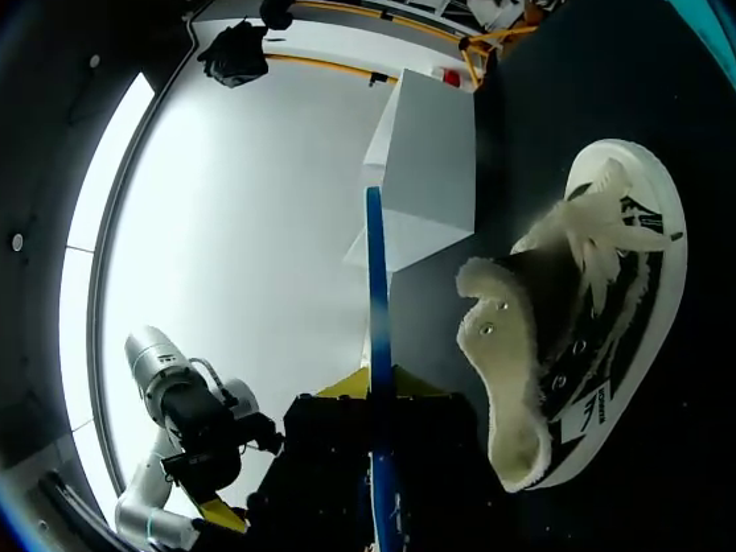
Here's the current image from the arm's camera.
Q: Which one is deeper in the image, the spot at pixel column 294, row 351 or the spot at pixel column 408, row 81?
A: spot at pixel column 294, row 351
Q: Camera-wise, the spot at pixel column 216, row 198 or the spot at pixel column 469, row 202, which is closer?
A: spot at pixel column 469, row 202
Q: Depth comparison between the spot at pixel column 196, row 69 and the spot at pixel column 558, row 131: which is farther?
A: spot at pixel column 196, row 69
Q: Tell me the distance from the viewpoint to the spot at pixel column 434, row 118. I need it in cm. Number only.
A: 38.2
